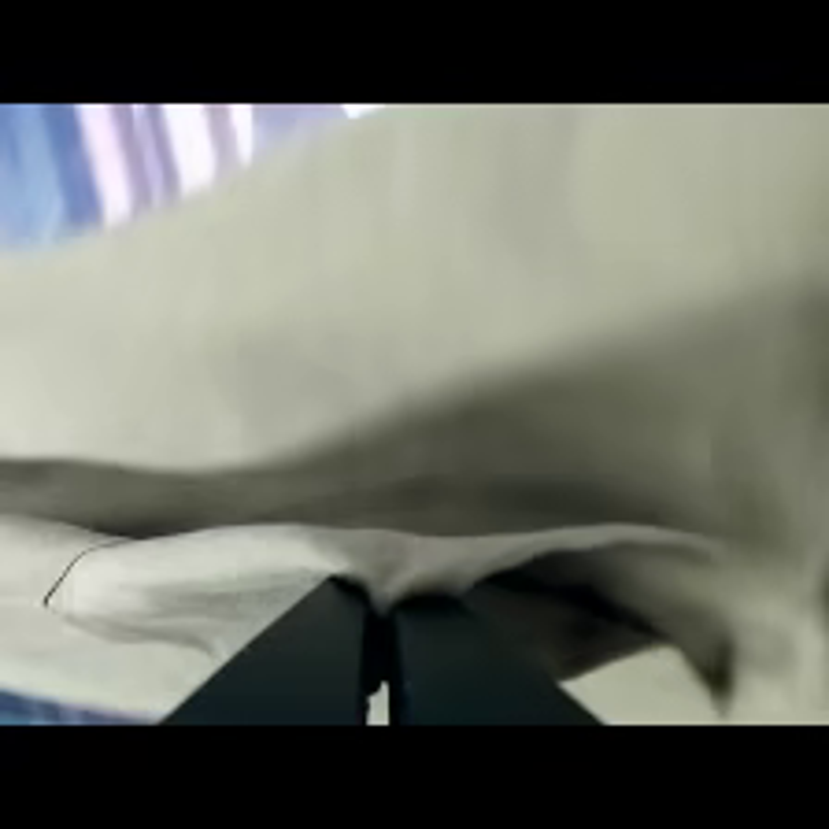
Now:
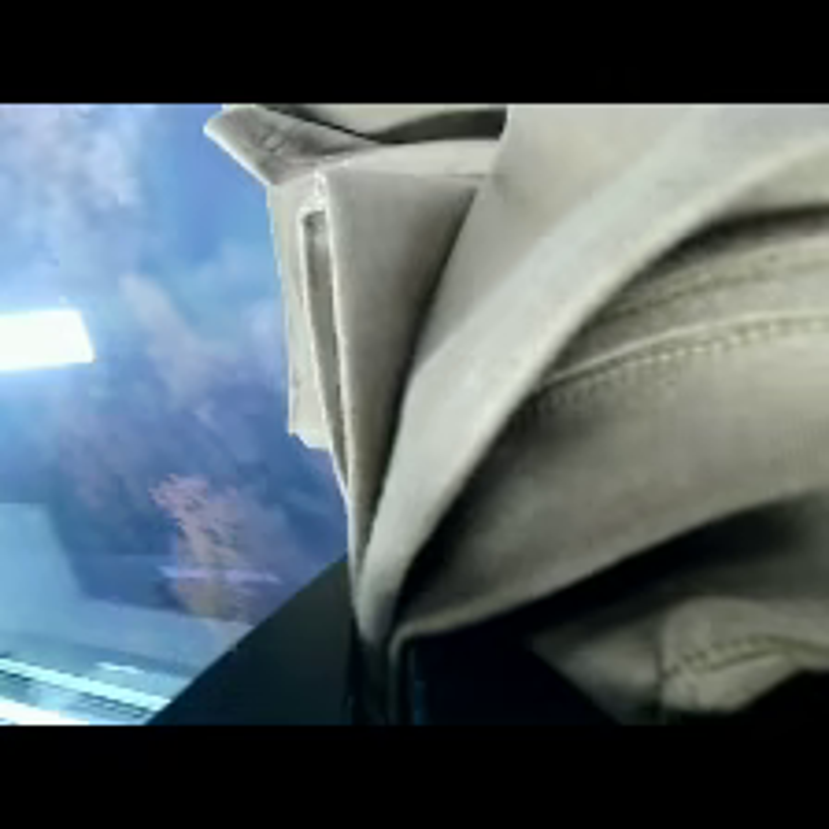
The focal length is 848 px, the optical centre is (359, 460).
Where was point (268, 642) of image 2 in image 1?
on the gripper
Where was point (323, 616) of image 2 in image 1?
on the gripper
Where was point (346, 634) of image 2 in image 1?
on the gripper
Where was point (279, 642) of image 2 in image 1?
on the gripper
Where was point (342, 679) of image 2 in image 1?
on the gripper
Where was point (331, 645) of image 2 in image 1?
on the gripper
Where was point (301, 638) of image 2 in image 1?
on the gripper
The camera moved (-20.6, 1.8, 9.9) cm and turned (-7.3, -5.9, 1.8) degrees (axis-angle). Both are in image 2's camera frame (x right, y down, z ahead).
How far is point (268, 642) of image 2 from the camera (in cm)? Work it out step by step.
Same point in image 1: it moves with the camera, so can't triangulate
Depth ~ 12.1 cm
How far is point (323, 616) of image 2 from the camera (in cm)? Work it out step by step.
Same point in image 1: it moves with the camera, so can't triangulate
Depth ~ 13.1 cm
